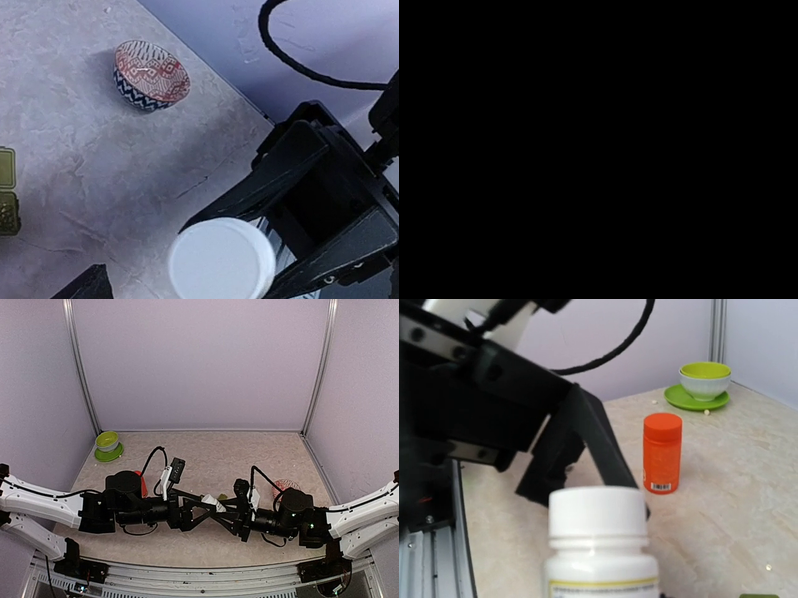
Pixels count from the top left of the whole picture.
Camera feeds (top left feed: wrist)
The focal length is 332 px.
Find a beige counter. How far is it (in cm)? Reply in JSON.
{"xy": [59, 83], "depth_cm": 38.5}
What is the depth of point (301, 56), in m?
0.675
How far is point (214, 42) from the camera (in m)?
0.727
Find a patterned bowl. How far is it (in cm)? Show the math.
Pixel: (152, 75)
Edges: (114, 59), (187, 96)
Size in pixels = √((187 − 114)² + (96 − 59)²) = 82 px
Actual size ≈ 11.3 cm
Distance = focal length × actual size / size in pixels = 332 × 11.3 / 82 = 45.8 cm
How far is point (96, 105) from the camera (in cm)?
40.3
